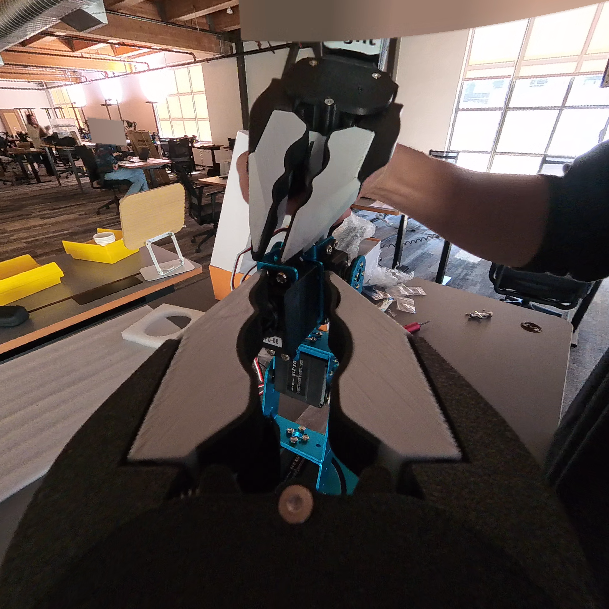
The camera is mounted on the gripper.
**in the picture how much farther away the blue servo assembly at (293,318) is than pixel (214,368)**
Around 7.6 centimeters deeper.

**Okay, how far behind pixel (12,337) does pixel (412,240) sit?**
311.6 centimeters more distance.

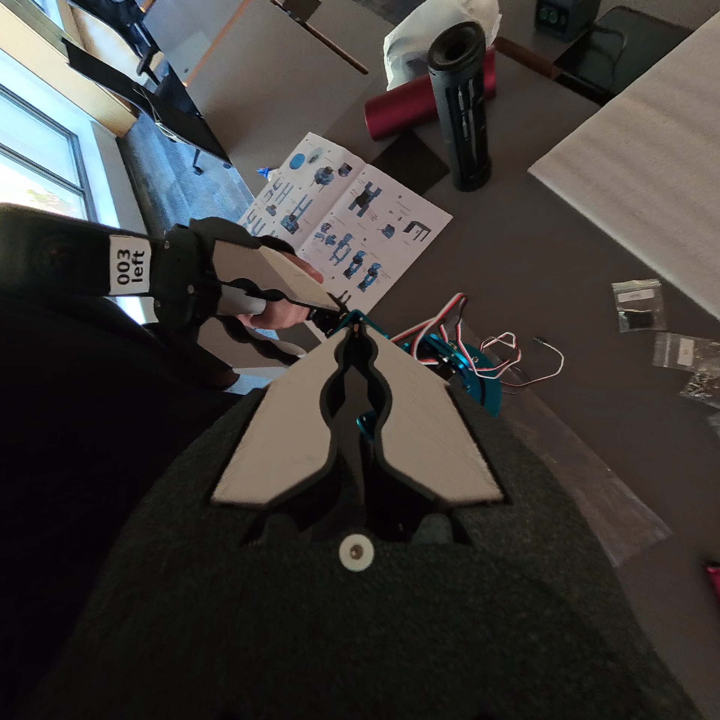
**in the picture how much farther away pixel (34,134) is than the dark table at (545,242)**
Around 258.8 centimeters deeper.

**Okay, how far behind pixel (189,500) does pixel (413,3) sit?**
199.8 centimeters more distance.

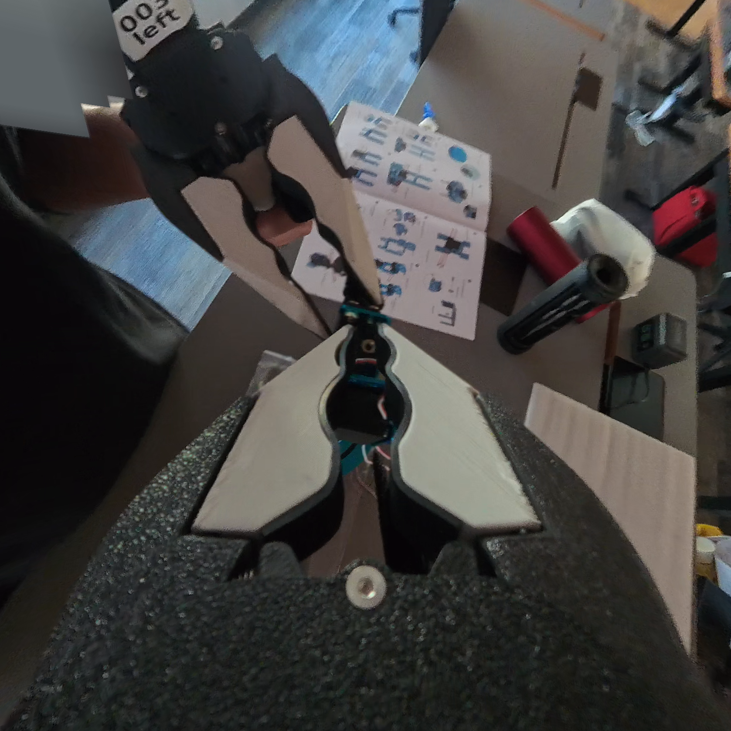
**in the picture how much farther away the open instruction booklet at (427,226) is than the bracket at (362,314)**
Around 40.8 centimeters deeper.

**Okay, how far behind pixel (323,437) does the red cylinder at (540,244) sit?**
48.2 centimeters more distance.

